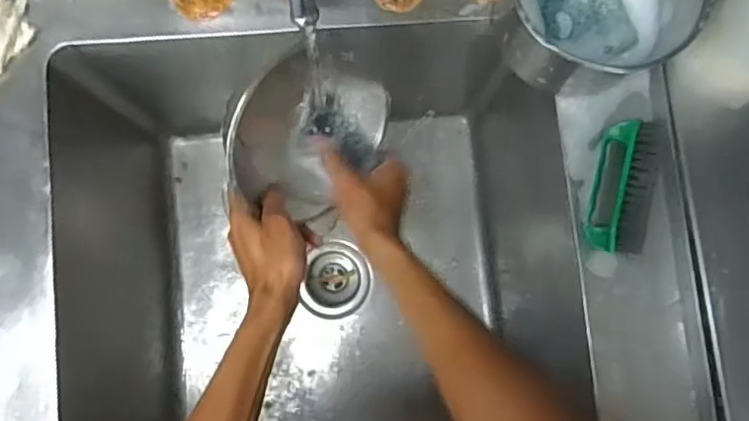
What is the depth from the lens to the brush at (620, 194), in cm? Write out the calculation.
Edge pixels: (634, 119), (609, 253)
Actual span parallel to the image plane ≈ 13.2 cm
Span in pixels = √((634 - 609)² + (253 - 119)²) = 136 px
Focal length ≈ 580 px
Distance from the camera = focal length × actual span / span in pixels = 580 × 13.2 / 136 = 56.3 cm
